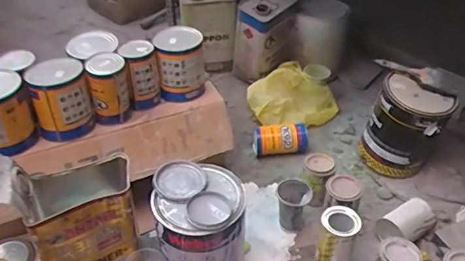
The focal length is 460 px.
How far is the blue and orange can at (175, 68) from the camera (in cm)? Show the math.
Edges: (175, 26), (188, 101)
Actual size ≈ 16.4 cm
Apparent size = √((188 − 175)² + (101 − 26)²) = 76 px
Distance from the camera = focal length × actual size / apparent size = 460 × 16.4 / 76 = 99.3 cm
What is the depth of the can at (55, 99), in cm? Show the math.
Edges: (48, 59), (73, 139)
Actual size ≈ 16.2 cm
Apparent size = √((73 − 48)² + (139 − 59)²) = 84 px
Distance from the camera = focal length × actual size / apparent size = 460 × 16.2 / 84 = 88.7 cm
